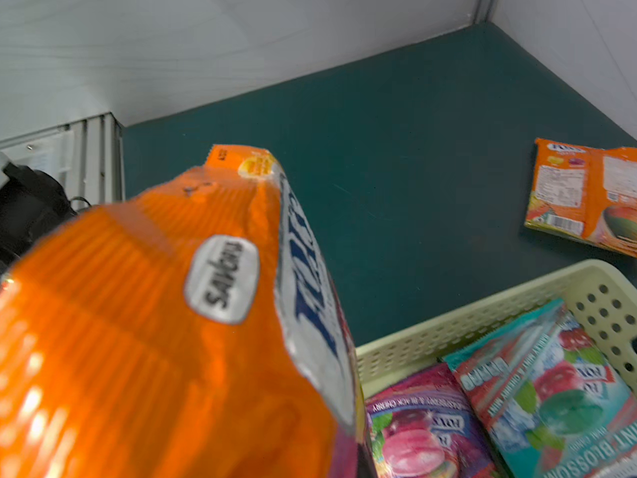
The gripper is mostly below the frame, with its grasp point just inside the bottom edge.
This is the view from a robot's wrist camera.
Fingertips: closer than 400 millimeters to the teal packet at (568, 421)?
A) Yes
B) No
A
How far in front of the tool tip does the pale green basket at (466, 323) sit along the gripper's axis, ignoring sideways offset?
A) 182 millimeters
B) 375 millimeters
A
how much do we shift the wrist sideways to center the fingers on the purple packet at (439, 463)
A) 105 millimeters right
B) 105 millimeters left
A
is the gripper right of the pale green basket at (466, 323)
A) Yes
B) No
B
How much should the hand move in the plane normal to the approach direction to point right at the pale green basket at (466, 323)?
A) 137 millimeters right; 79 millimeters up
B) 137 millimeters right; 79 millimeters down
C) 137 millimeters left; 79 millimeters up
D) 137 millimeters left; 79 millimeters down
B
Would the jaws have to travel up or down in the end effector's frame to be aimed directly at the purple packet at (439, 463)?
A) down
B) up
A
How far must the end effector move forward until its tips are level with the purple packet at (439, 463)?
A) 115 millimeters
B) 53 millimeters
A
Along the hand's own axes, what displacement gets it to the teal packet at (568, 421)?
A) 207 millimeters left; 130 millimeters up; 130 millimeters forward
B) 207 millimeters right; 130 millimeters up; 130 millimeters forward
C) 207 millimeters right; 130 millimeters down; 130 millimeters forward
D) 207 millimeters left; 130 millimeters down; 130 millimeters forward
C
